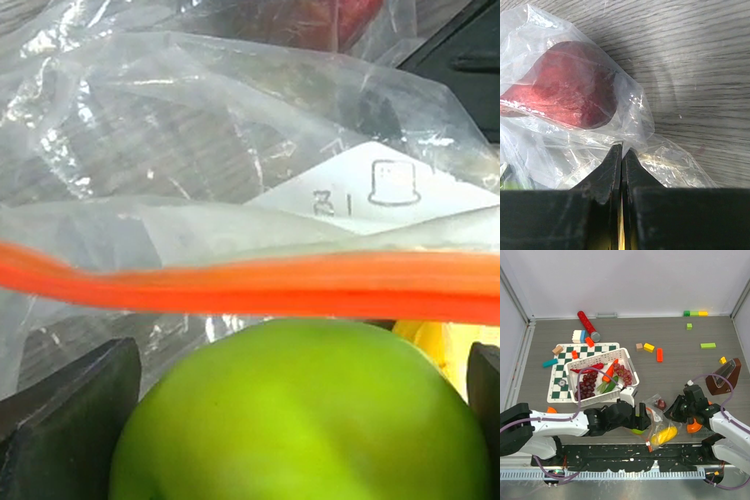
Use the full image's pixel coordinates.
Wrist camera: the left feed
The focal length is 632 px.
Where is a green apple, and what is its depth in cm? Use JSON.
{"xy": [298, 476], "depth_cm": 9.5}
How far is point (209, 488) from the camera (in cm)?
9.5
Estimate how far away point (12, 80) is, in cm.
17.3
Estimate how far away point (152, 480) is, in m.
0.104
